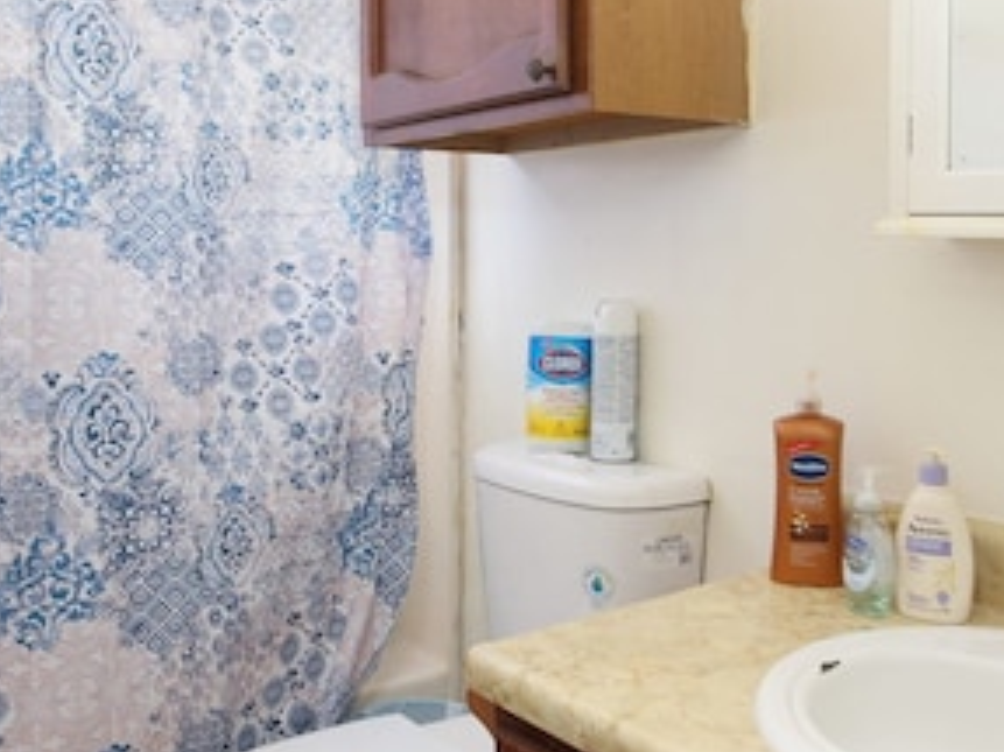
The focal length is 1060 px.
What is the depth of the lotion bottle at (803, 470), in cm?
121.9
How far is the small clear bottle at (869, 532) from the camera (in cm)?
111.9
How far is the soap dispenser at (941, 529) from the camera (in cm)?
108.7
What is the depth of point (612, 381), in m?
1.552
